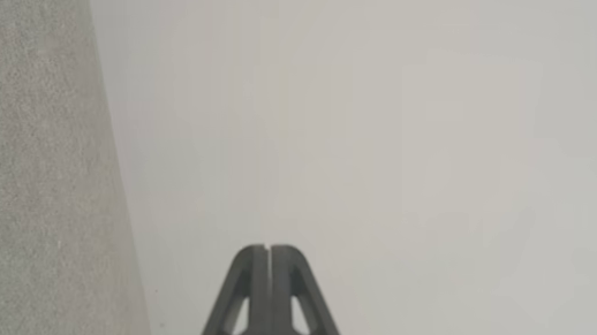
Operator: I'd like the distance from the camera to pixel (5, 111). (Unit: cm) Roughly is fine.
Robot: 25 centimeters.
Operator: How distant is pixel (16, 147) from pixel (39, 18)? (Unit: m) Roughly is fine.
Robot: 0.07 meters.
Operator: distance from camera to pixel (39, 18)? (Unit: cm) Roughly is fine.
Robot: 29 centimeters.
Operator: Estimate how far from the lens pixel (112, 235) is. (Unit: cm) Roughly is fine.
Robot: 41 centimeters.
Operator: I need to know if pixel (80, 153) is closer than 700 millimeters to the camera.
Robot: Yep.
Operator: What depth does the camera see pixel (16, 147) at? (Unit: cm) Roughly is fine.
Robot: 26 centimeters.
